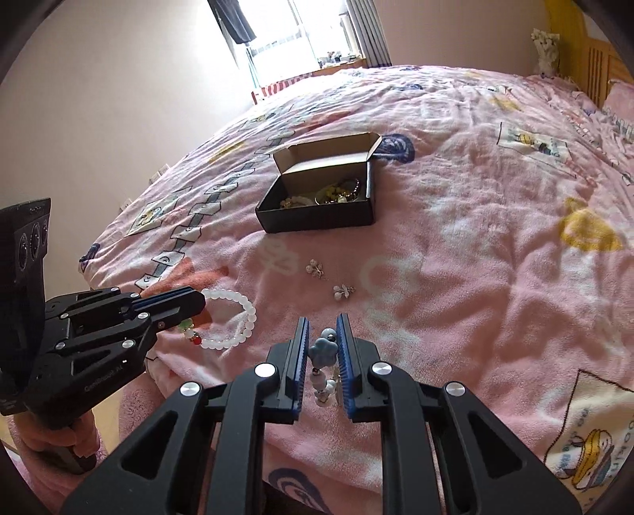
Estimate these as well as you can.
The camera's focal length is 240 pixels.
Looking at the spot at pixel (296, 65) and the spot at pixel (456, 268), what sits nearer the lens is the spot at pixel (456, 268).
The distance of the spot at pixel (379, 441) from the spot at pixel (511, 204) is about 0.319 meters.
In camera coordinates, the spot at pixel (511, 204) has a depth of 0.247 meters.
